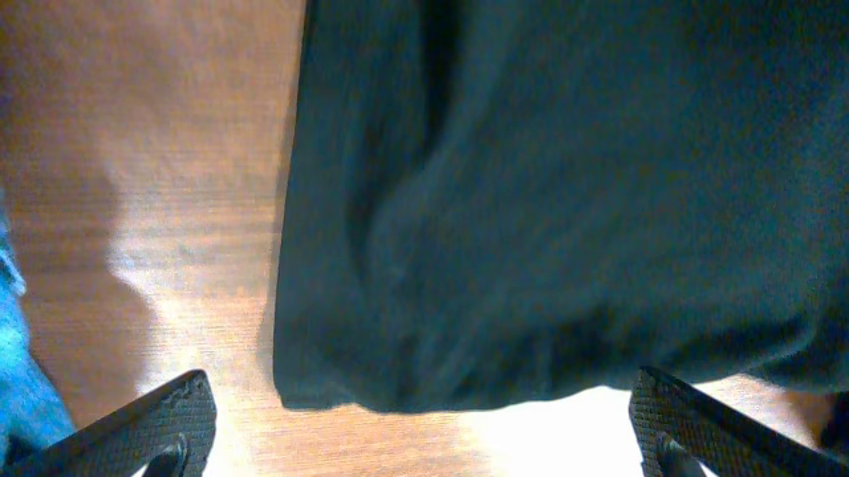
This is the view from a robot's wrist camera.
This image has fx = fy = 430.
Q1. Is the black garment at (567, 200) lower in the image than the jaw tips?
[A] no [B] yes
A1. A

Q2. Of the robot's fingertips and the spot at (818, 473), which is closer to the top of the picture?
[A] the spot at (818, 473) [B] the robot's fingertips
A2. B

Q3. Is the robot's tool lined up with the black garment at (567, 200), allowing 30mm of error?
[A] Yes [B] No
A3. B

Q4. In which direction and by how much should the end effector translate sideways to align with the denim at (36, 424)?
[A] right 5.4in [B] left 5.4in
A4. B

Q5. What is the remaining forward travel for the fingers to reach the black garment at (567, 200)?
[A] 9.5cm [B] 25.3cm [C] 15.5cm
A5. A

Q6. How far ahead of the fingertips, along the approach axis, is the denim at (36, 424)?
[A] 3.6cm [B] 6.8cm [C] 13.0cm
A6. A

